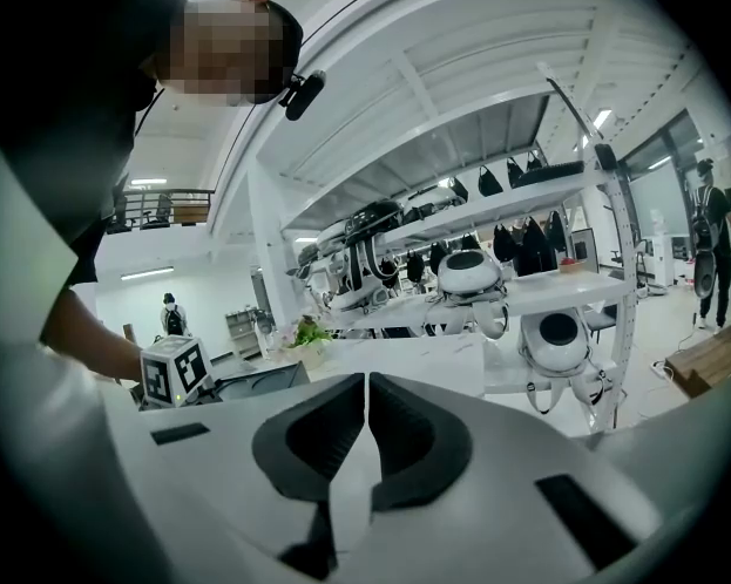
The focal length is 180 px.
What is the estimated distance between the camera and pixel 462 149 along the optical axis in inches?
29.82

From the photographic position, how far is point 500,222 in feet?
2.92

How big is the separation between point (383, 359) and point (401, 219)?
0.70 metres

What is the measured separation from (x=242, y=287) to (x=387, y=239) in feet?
15.56

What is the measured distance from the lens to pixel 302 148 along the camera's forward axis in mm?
1605

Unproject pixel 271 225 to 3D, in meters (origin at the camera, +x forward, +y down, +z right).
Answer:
(1.354, -0.557, -0.793)

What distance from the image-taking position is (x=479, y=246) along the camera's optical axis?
1067 millimetres

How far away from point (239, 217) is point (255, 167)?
1301 mm

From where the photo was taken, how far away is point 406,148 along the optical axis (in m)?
0.71

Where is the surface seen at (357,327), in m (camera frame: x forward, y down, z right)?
(1.028, 0.210, -0.049)

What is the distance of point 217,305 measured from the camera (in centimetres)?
363.8

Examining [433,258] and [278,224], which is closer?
[433,258]

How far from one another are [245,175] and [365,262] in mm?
1739

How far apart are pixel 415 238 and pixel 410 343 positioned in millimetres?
558

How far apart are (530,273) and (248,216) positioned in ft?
12.01

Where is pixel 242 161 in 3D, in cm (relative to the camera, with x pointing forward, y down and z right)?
(144.9, -141.7, -134.8)

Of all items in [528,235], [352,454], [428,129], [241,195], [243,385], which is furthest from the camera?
[241,195]

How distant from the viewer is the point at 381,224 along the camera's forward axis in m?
0.84

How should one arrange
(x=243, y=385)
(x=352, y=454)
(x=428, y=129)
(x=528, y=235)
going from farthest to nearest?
(x=528, y=235)
(x=428, y=129)
(x=243, y=385)
(x=352, y=454)

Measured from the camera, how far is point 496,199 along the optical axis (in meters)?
0.51

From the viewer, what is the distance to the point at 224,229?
2.36 meters

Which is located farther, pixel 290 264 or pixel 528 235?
pixel 290 264

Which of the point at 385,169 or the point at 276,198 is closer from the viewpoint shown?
the point at 385,169
